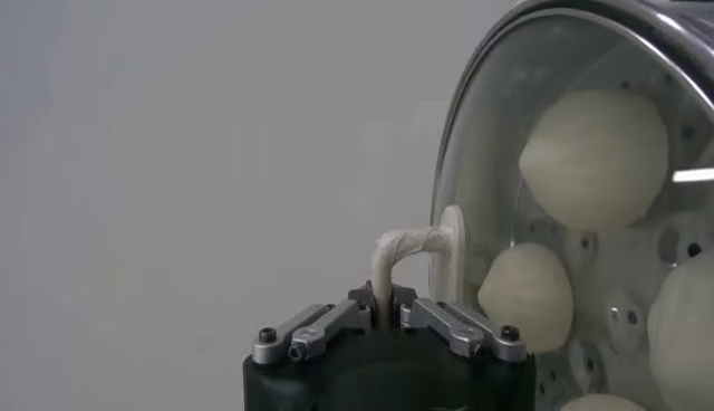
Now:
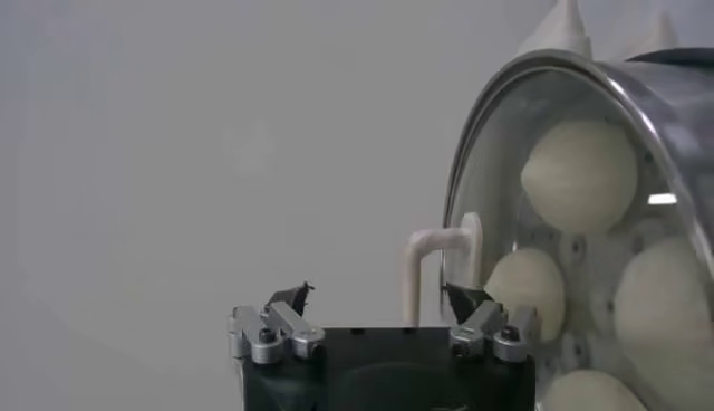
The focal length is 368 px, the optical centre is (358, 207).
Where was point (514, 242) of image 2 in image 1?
[512, 237]
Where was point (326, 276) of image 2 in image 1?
[304, 274]
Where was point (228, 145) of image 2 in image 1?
[189, 132]
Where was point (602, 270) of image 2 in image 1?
[620, 273]
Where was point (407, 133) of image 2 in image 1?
[390, 113]
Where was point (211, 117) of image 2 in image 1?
[169, 101]
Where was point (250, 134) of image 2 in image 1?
[214, 119]
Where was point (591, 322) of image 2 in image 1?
[606, 334]
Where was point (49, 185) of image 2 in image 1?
out of view
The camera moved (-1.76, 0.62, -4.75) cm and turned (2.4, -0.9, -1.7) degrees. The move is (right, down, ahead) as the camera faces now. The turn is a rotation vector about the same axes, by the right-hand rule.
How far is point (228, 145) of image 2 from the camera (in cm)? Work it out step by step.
Match in image 1: (189, 132)
Lens distortion: small
Without the rotation = (189, 132) rotated by (-2.4, 0.9, 1.7) degrees = (199, 144)
Shift in x = 199 - 228 = -29 px
Pixels from centre = 199 - 358 = -159 px
Depth = (focal length * move right - pixels from centre * move ahead) / shift = (368 * (-1.76) - (-159) * (-4.75)) / (-29) = (-647.68 - 755.25) / (-29) = -1402.93 / (-29) = 48.4 cm
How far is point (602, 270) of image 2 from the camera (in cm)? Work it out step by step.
Match in image 1: (620, 273)
Lens distortion: small
Without the rotation = (620, 273) rotated by (-2.4, 0.9, 1.7) degrees = (629, 298)
Shift in y = 298 - 270 = 28 px
Pixels from centre = 298 - 207 = 91 px
Depth = (focal length * move down - pixels from centre * move ahead) / shift = (368 * 0.62 - 91 * (-4.75)) / 28 = (228.16 - (-432.25)) / 28 = 660.41 / 28 = 23.6 cm
